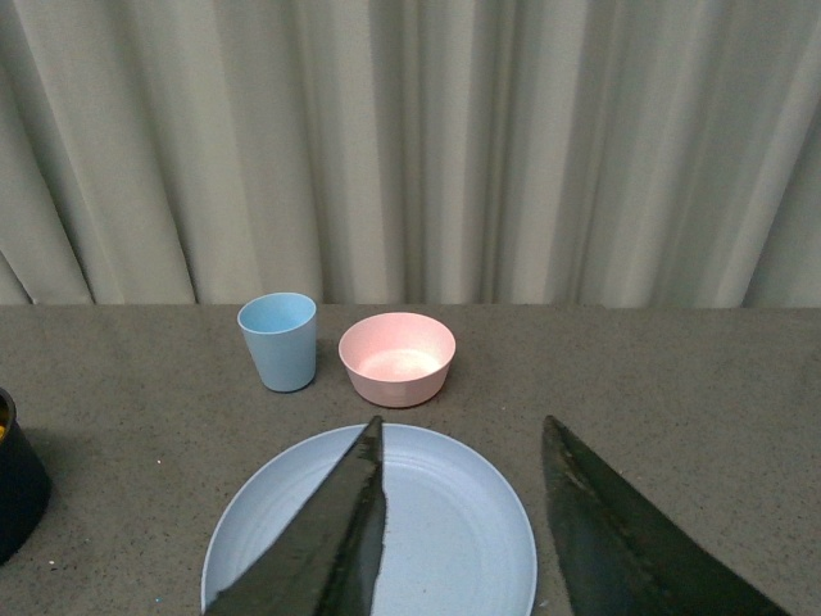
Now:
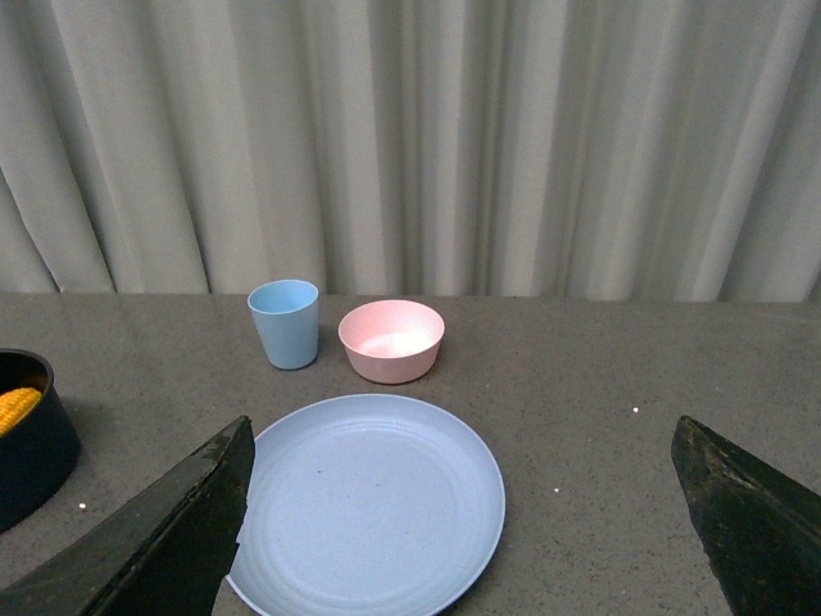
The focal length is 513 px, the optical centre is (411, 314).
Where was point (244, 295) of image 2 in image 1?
[234, 306]
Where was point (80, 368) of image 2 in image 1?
[53, 393]
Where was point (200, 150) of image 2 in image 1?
[183, 150]
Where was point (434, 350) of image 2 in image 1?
[444, 371]
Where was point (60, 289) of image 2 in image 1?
[33, 300]
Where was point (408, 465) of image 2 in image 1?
[421, 506]
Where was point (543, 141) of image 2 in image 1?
[558, 137]
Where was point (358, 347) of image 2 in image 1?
[360, 366]
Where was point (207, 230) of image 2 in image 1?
[192, 236]
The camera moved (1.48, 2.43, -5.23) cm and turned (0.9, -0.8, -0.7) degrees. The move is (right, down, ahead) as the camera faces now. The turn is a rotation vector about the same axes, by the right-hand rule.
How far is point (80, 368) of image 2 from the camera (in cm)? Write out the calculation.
Match in image 1: (53, 393)
Lens distortion: small
Corrected for the turn = (53, 393) rotated by (-0.9, 0.8, 0.7) degrees = (62, 396)
Parallax in y = 396 - 368 = 28 px
Pixels from centre = 396 - 314 = 82 px
Depth = (focal length * move down - pixels from centre * move ahead) / parallax = (513 * 2.43 - 82 * (-5.23)) / 28 = (1246.59 - (-428.86)) / 28 = 1675.45 / 28 = 59.8 cm
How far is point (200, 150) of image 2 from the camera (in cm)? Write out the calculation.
Match in image 1: (183, 150)
Lens distortion: small
Corrected for the turn = (183, 150) rotated by (-0.9, 0.8, 0.7) degrees = (195, 157)
Parallax in y = 157 - 150 = 7 px, too small to triangulate
Depth by eye ~ 64.9 cm
